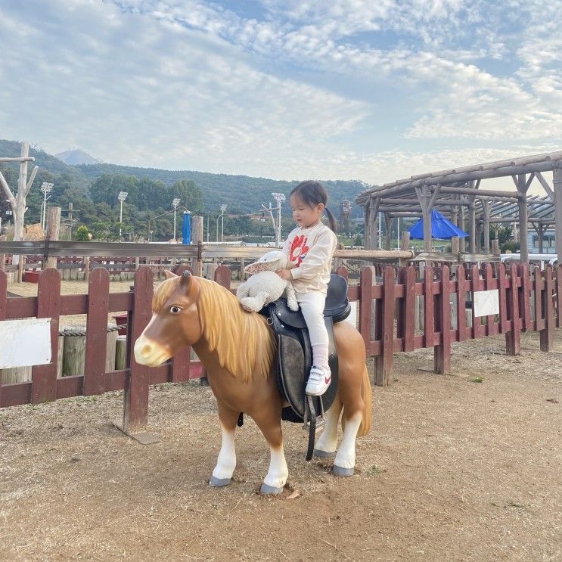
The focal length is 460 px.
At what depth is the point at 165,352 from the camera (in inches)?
88.5

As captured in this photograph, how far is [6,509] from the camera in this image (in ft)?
8.26

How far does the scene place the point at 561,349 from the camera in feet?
25.9

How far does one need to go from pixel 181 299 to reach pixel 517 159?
1025 centimetres

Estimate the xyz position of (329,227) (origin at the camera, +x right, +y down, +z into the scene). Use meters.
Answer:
(0.32, -0.35, 3.00)

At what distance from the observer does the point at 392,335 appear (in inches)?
219

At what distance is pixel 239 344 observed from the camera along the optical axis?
2.49 meters

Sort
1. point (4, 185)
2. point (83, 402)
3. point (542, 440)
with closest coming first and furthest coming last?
point (542, 440) → point (83, 402) → point (4, 185)

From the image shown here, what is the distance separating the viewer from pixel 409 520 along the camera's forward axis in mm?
2498

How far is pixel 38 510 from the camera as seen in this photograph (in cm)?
252

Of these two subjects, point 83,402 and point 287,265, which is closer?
point 287,265

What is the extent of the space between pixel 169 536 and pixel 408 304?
4183mm

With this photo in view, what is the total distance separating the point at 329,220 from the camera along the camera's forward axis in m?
3.04

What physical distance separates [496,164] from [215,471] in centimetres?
1028

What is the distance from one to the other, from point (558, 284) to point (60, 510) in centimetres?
864

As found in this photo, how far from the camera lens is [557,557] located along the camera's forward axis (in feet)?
7.19

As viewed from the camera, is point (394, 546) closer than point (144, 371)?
Yes

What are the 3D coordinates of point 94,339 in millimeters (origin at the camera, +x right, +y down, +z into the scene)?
(-1480, 461, 3615)

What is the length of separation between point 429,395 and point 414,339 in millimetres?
888

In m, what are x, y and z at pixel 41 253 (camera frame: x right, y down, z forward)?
(-3.52, -0.41, 6.72)

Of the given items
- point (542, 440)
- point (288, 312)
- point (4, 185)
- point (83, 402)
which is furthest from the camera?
point (4, 185)

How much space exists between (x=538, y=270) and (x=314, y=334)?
22.1 ft

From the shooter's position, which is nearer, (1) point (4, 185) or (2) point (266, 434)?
(2) point (266, 434)
